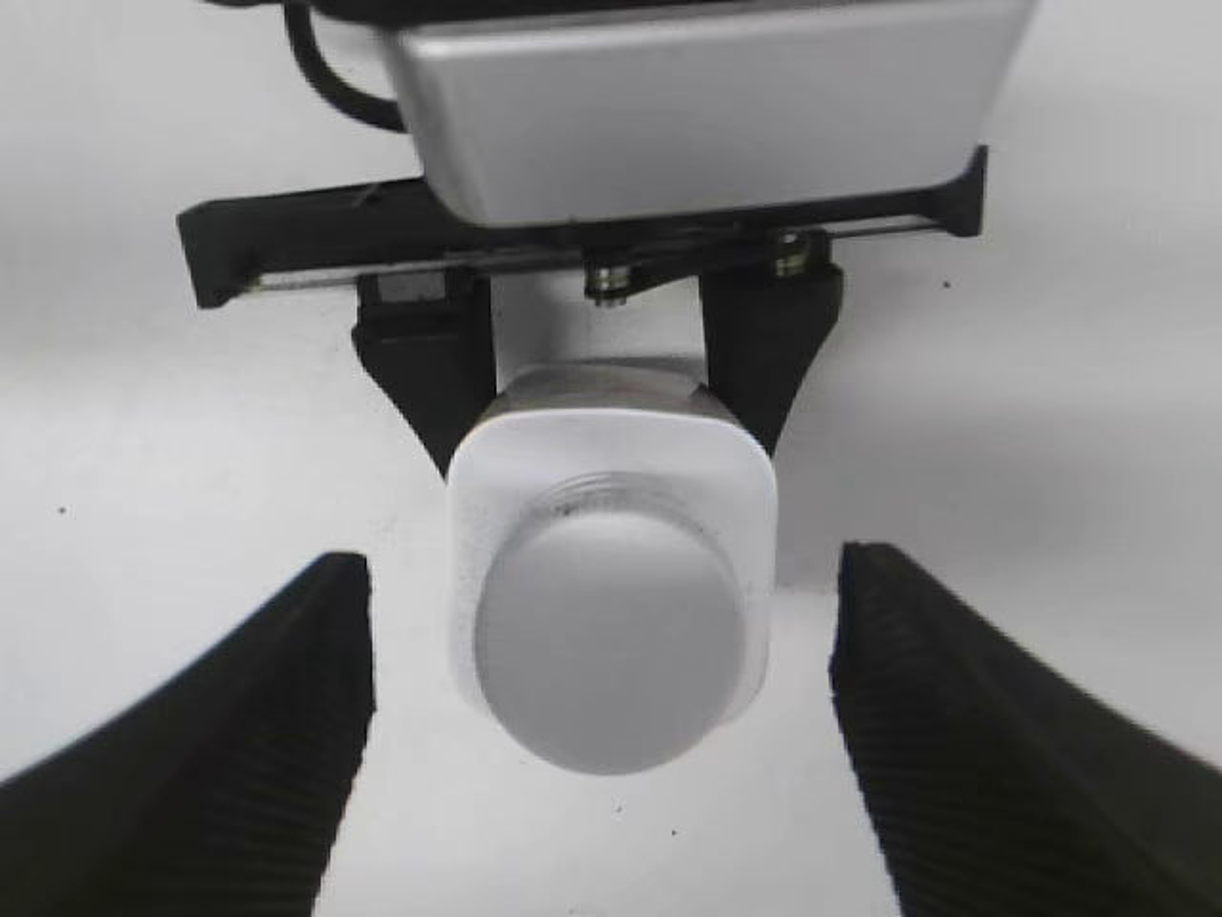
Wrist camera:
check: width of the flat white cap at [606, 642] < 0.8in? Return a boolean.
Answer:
false
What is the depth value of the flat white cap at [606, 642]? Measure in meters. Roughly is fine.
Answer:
It's 0.13m away.
